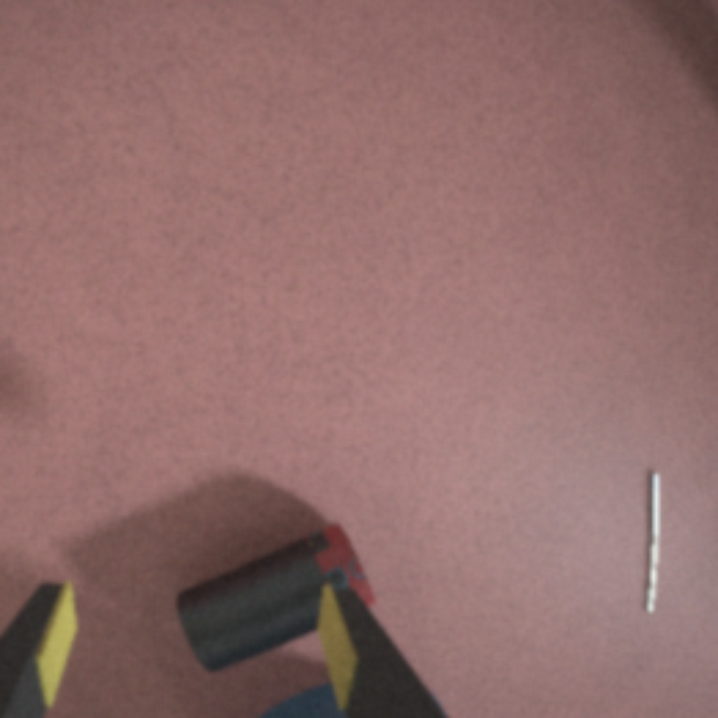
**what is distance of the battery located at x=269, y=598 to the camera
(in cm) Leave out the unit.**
12.8

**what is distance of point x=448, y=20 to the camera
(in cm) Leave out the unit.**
14.5

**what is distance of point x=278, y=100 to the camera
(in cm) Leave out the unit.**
13.2

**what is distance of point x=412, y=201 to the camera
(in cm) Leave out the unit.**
14.8

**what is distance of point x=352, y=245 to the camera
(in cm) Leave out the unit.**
14.4

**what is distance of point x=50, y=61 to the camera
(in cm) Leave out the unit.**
11.1

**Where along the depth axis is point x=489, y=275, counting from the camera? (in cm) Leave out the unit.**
15.9

